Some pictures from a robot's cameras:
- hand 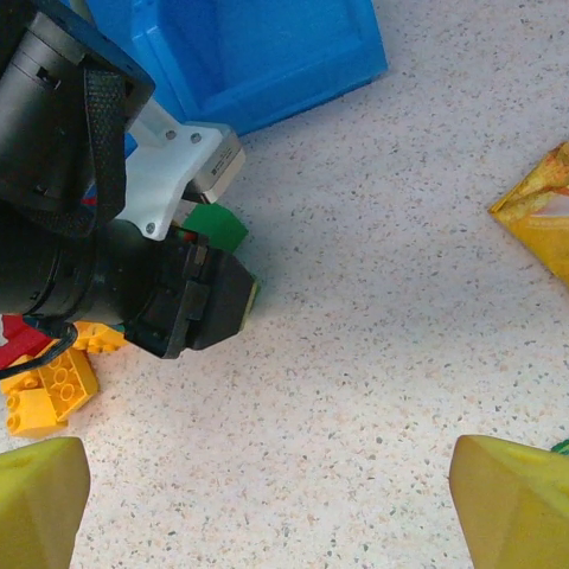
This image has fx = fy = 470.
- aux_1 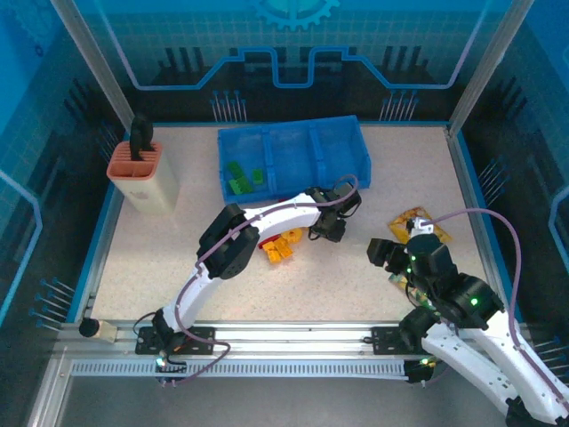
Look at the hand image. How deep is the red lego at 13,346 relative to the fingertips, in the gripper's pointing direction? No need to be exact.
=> Around 250 mm forward.
